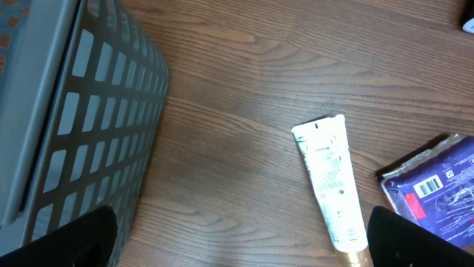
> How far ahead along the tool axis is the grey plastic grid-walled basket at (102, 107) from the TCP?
9.6 centimeters
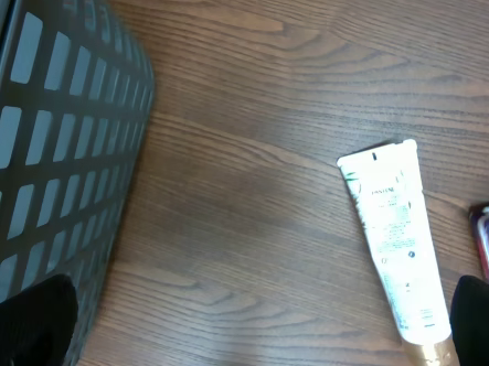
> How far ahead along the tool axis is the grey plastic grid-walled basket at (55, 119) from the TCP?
9.6 centimeters
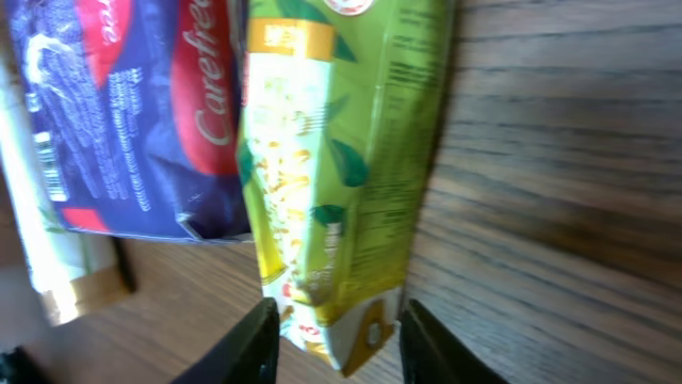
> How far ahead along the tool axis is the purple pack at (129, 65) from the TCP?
4.7 centimeters
